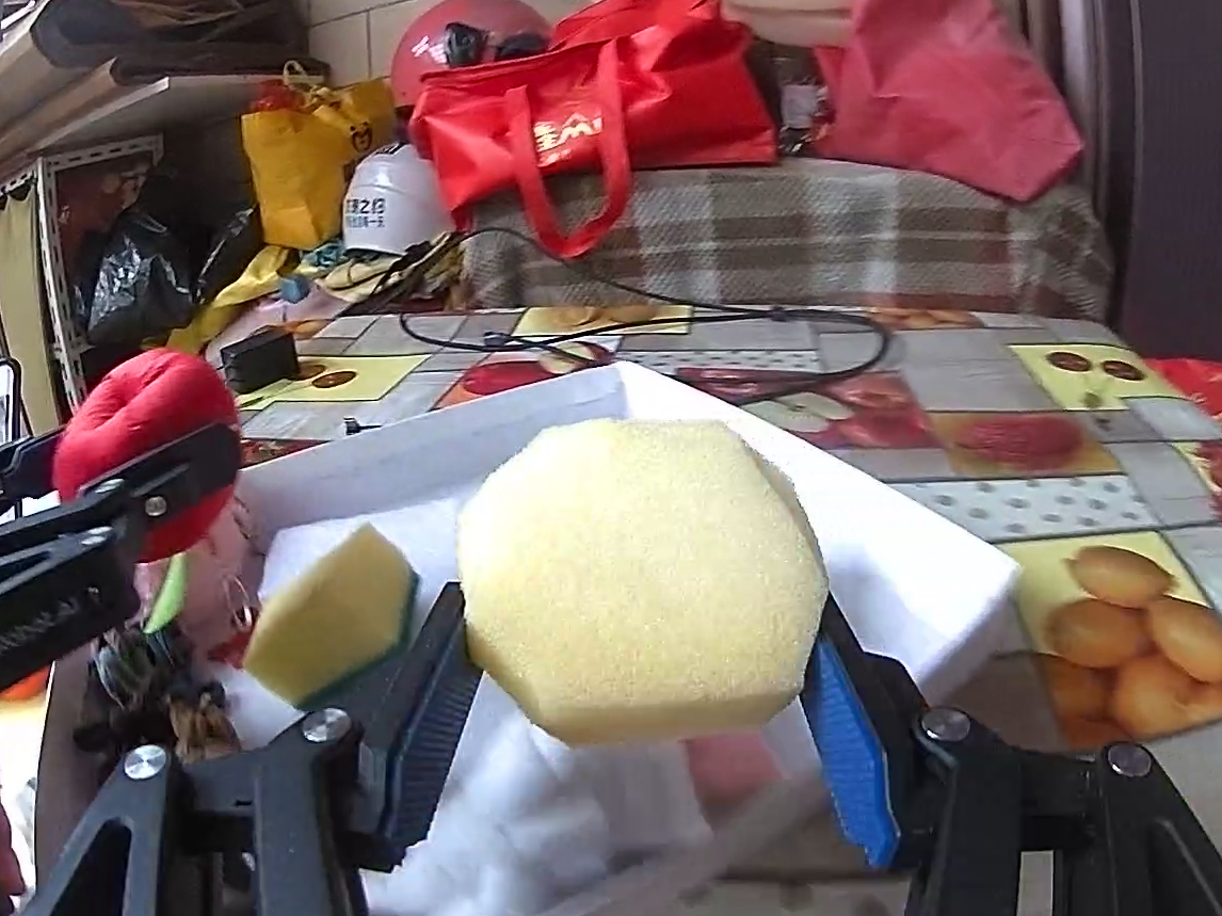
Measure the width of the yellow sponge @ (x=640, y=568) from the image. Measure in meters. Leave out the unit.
0.061
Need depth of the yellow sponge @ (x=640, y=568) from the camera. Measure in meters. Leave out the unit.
0.103
